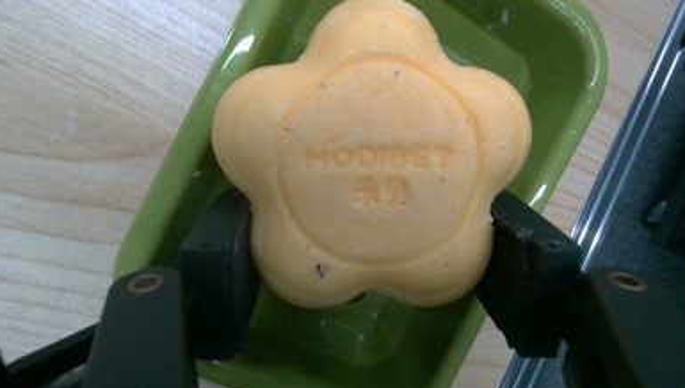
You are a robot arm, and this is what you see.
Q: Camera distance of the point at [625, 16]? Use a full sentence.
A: The picture puts the point at [625, 16] at a depth of 14.5 centimeters.
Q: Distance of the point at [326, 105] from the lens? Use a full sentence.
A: The point at [326, 105] appears at a camera distance of 6.7 centimeters.
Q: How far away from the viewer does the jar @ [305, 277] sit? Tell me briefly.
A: This photo doesn't show any jar.
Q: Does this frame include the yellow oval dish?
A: Nope.
